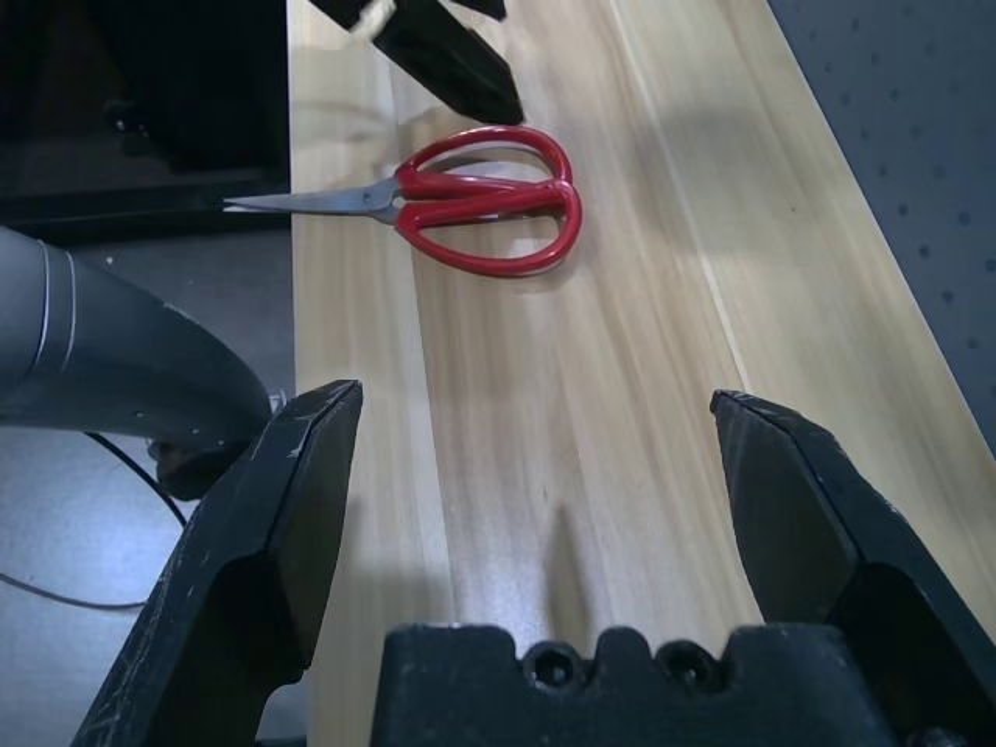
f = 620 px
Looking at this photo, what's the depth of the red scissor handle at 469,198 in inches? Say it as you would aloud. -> eleven inches
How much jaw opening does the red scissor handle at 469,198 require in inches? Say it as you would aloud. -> three inches
